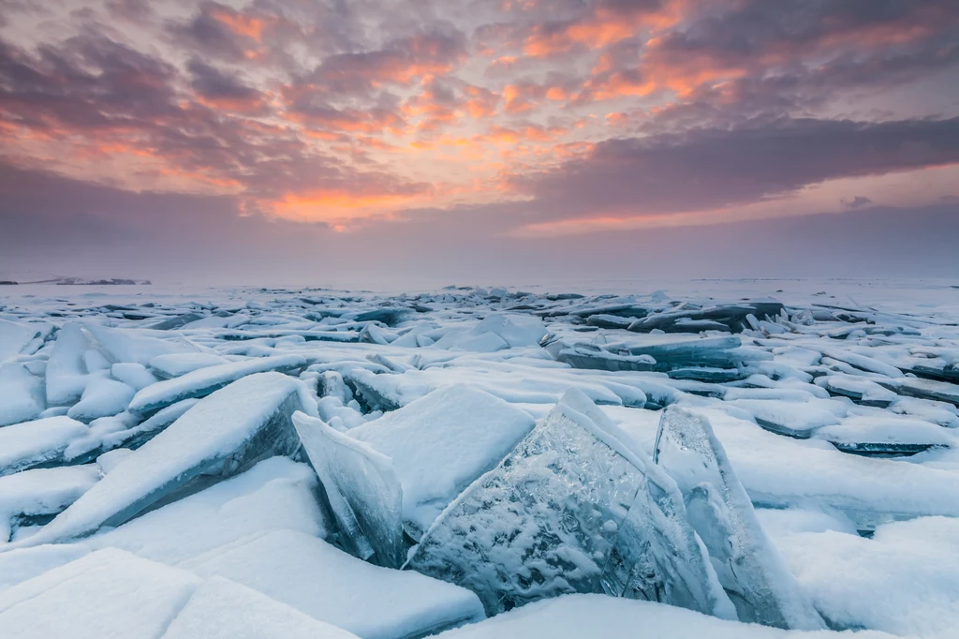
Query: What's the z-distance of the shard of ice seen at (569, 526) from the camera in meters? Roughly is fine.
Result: 1.4
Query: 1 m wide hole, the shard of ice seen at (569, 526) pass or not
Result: Yep
